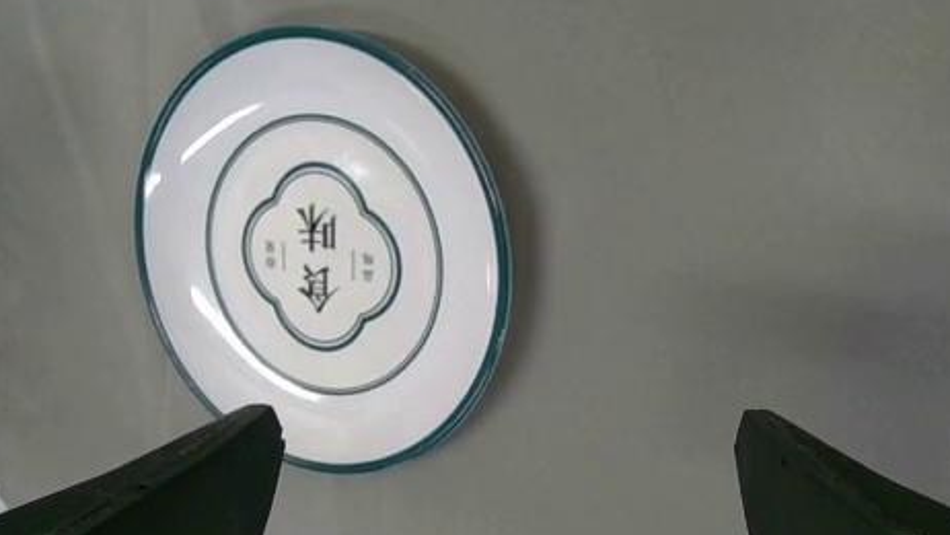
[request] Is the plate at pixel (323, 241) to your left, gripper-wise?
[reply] yes
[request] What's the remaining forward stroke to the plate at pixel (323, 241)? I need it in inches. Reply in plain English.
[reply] About 6.4 inches along the axis.
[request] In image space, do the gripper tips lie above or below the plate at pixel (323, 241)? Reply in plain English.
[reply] In the image, the gripper tips are below the plate at pixel (323, 241).
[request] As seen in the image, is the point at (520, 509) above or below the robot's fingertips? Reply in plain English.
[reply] The point at (520, 509) appears below the robot's fingertips in the image.
